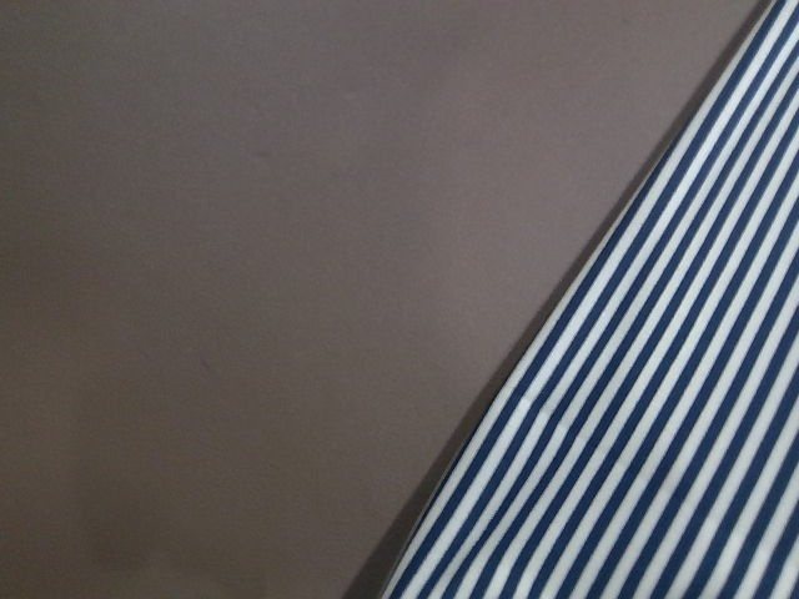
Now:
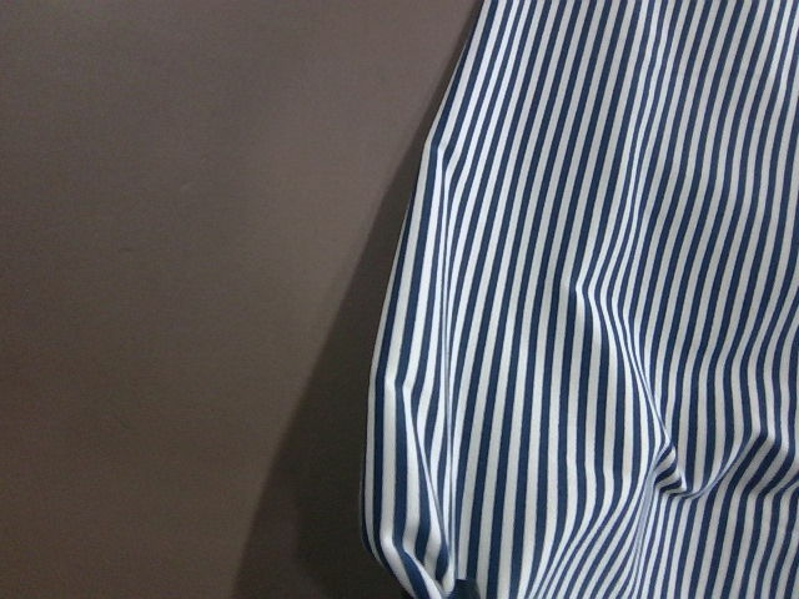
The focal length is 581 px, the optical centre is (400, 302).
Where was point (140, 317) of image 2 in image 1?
[259, 239]
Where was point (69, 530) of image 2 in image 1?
[108, 477]
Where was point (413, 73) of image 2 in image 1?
[669, 21]
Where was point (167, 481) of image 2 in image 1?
[241, 450]
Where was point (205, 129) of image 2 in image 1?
[393, 31]
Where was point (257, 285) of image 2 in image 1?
[410, 236]
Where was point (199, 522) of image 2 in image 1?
[265, 513]
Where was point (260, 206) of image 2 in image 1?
[437, 140]
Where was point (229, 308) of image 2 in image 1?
[368, 256]
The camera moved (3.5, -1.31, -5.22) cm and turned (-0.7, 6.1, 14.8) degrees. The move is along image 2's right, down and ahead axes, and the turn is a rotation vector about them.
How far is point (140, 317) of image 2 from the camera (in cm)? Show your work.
Match in image 1: (259, 239)
Lens distortion: small
Corrected for the turn = (259, 239) rotated by (0.7, -6.1, -14.8) degrees = (179, 277)
Shift in y = 277 - 317 = -40 px
Pixels from centre = 277 - 302 = -25 px
Depth = (focal length · move down - pixels from centre · move ahead) / shift = (581 · (-1.31) - (-25) · (-5.22)) / (-40) = (-761.11 - 130.5) / (-40) = -891.61 / (-40) = 22.3 cm
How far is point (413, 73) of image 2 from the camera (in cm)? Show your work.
Match in image 1: (669, 21)
Lens distortion: small
Corrected for the turn = (669, 21) rotated by (0.7, -6.1, -14.8) degrees = (522, -28)
Shift in x = 522 - 413 = 109 px
Pixels from centre = 522 - 400 = 122 px
Depth = (focal length · move right - pixels from centre · move ahead) / shift = (581 · 3.5 - 122 · (-5.22)) / 109 = (2033.5 - (-636.84)) / 109 = 2670.34 / 109 = 24.5 cm
